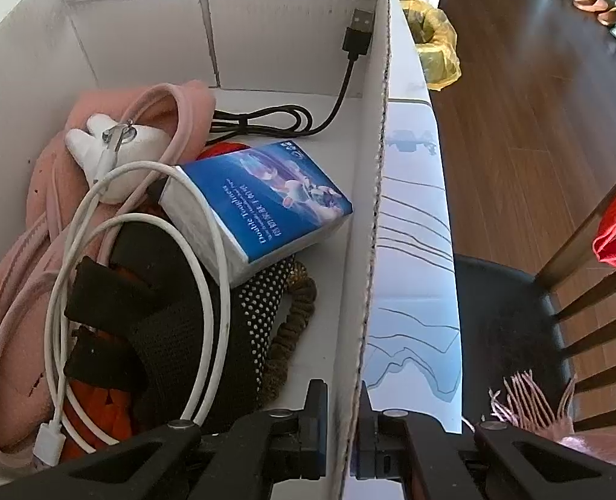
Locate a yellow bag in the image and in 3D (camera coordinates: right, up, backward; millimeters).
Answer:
[431,43], at (324, 564, -1108)

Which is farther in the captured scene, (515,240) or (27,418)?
(515,240)

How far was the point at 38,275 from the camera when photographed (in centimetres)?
18.6

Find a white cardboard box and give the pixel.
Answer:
(367, 182)

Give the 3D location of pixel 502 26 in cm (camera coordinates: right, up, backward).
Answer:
(77.6, 93.1, -157.6)

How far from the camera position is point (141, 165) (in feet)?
0.601

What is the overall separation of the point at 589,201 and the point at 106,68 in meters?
1.286

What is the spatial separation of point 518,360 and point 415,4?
102.6cm

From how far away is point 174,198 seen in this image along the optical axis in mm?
182

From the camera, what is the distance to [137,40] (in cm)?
27.0

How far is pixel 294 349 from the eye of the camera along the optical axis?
216 millimetres

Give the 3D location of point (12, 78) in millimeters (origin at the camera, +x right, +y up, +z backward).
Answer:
(-172, 103, -210)

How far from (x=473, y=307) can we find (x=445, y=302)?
0.396 m

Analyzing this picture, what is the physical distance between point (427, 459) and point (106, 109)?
0.786ft

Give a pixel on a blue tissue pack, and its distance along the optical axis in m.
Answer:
(267, 206), 0.186 m

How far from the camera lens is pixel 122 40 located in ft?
0.884

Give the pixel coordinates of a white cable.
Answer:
[223,285]

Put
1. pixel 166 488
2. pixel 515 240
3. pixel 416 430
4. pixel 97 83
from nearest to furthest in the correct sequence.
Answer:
pixel 166 488
pixel 416 430
pixel 97 83
pixel 515 240

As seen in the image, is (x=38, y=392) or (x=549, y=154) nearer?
(x=38, y=392)

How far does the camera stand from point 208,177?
0.591 feet

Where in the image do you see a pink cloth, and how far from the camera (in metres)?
(8, 273), 0.193 metres

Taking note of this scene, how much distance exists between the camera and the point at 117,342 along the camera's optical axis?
0.555ft

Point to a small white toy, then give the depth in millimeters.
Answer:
[98,145], 207 millimeters
